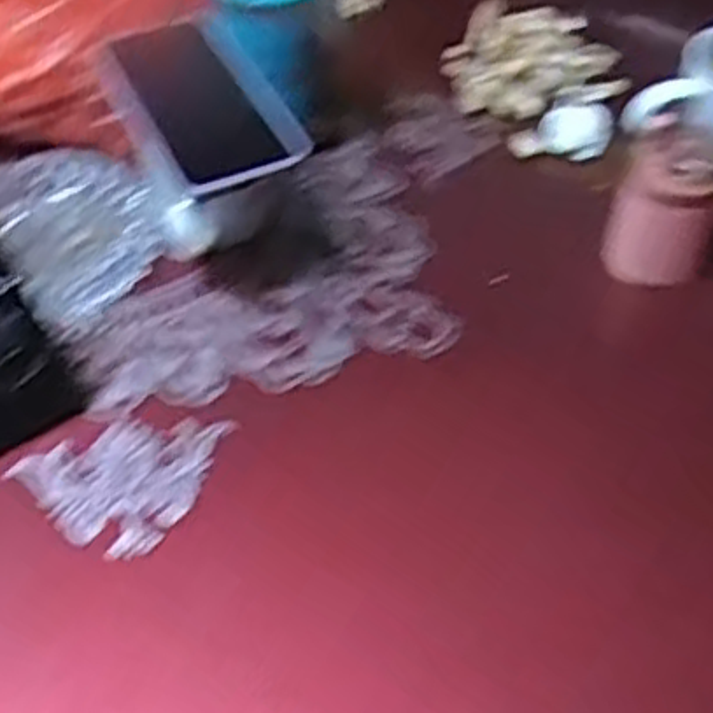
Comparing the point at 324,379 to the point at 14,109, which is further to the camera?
the point at 14,109

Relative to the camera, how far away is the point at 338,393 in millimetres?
606

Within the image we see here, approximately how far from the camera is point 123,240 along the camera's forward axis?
2.115ft

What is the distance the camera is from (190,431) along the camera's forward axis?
1.889ft

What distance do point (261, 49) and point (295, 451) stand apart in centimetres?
24.7

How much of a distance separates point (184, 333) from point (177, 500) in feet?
0.382

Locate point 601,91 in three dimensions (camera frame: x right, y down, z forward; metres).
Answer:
(0.176, -0.190, 0.763)

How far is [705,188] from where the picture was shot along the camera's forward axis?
59.3 cm

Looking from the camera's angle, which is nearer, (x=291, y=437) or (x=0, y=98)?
(x=291, y=437)

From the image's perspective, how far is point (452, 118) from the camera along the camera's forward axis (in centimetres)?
75.7

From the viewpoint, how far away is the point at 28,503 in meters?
0.550

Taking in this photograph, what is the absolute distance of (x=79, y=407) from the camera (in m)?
0.587

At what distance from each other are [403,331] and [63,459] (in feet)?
0.672

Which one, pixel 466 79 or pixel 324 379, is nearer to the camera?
pixel 324 379

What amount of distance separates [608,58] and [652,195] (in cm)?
21.3

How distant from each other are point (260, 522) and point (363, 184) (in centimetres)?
23.8

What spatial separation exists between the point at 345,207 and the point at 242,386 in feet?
0.517

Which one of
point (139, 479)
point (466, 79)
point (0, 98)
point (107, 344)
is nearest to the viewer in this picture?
point (139, 479)

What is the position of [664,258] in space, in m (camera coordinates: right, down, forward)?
(0.182, -0.058, 0.628)

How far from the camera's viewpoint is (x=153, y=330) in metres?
0.628

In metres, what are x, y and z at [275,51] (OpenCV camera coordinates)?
(-0.050, -0.189, 0.658)

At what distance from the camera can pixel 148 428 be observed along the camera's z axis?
579mm

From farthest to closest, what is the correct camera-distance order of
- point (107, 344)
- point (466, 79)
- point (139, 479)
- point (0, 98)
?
1. point (466, 79)
2. point (0, 98)
3. point (107, 344)
4. point (139, 479)
